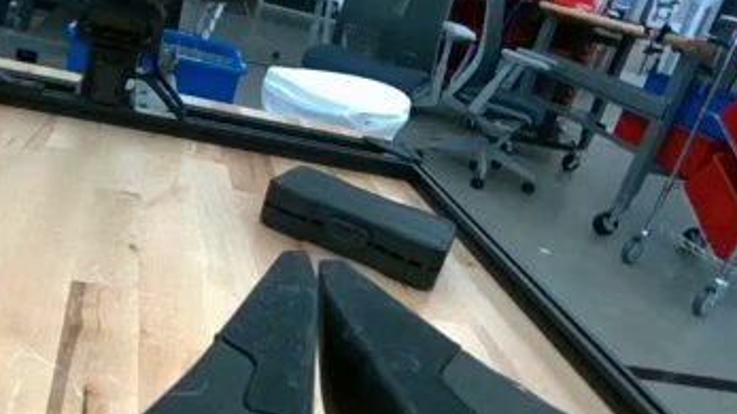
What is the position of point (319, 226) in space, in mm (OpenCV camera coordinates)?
(-43, 15, 580)

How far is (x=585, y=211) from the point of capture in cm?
387.3

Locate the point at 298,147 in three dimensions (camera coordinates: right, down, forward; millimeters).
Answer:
(-82, -68, 781)

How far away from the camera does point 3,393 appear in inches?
12.37

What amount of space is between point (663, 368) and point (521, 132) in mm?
1859

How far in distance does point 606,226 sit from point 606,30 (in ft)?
3.56

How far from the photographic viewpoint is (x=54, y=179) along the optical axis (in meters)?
0.54

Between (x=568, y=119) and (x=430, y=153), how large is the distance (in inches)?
34.95

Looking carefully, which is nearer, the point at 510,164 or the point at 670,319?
the point at 670,319

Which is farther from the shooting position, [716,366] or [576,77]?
[576,77]

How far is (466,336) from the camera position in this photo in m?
0.53

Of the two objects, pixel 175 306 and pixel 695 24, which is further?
pixel 695 24

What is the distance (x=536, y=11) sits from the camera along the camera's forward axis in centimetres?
428.7

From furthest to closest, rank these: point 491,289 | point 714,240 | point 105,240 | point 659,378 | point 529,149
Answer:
point 529,149 → point 714,240 → point 659,378 → point 491,289 → point 105,240

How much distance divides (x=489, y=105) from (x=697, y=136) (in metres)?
0.95

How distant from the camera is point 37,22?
118.18 inches

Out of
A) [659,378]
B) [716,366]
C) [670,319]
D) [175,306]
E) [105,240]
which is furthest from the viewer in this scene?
[670,319]

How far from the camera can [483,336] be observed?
1.757 feet

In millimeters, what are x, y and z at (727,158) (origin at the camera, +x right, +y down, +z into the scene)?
(1465, -212, 3129)

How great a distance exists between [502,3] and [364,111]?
2.02 m

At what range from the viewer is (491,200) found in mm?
3556

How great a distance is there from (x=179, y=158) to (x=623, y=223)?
3.33 m

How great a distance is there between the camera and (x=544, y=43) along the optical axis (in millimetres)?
4235
